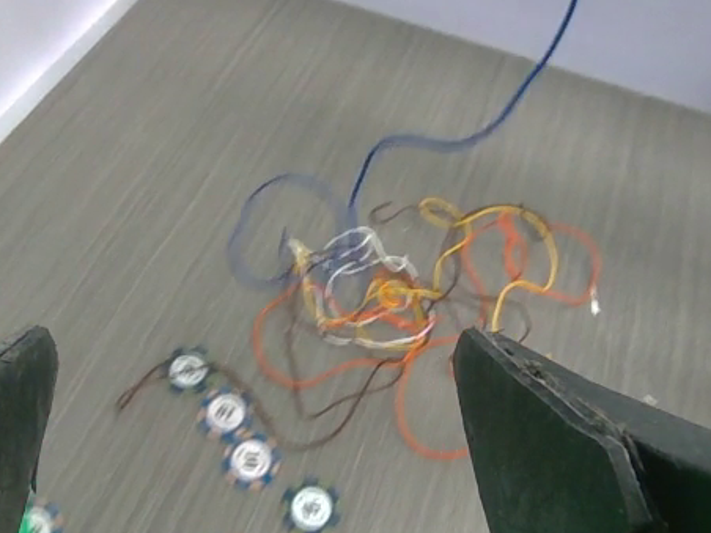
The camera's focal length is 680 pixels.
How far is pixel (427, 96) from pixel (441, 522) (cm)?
42.3
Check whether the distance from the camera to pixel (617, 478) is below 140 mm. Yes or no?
Yes.
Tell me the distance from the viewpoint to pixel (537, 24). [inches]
30.8
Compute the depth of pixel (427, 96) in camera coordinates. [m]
0.711
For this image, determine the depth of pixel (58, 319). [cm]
51.9
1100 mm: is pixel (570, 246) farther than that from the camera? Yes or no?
No.
